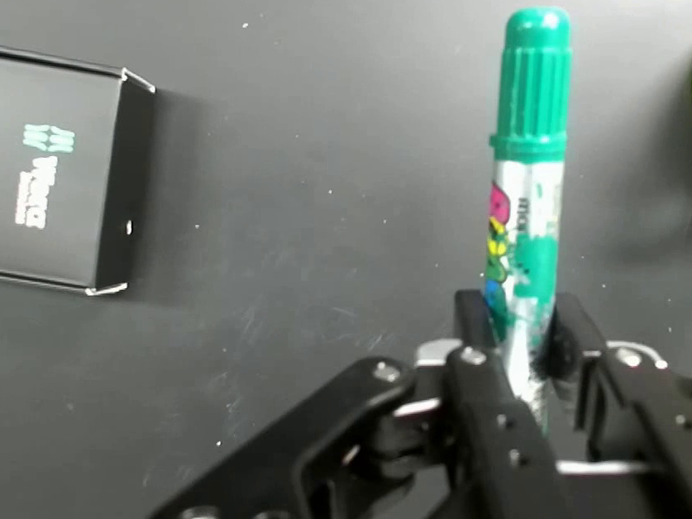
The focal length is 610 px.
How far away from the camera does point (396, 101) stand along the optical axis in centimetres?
28.2

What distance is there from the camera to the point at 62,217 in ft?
0.879

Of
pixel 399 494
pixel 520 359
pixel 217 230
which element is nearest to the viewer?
pixel 399 494

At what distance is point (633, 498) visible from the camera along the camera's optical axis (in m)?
0.086

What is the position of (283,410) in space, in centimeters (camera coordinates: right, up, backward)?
(-3.0, -7.4, -30.0)

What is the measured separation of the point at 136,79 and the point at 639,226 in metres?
0.237

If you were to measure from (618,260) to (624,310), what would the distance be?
2.4 centimetres

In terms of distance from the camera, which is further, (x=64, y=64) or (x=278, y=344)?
(x=278, y=344)

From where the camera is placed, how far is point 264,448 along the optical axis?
0.100m

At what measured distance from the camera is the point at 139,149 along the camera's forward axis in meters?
0.287

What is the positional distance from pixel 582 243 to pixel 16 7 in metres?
0.283

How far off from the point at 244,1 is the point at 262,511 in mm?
253

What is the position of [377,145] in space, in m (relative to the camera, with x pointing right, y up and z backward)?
(0.015, 0.054, -0.284)

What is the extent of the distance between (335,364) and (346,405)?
0.614 ft

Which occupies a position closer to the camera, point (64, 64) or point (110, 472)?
point (64, 64)

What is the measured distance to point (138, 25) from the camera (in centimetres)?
29.1

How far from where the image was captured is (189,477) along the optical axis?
12.14 inches

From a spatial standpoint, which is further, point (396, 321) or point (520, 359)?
point (396, 321)

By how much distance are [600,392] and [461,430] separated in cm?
4.1

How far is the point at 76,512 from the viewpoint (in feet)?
1.036

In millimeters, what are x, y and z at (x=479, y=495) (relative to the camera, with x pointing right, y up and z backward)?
(19, -34, -85)

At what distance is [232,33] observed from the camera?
11.30 inches

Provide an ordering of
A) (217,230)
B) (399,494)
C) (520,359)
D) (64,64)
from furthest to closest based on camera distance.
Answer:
(217,230), (64,64), (520,359), (399,494)
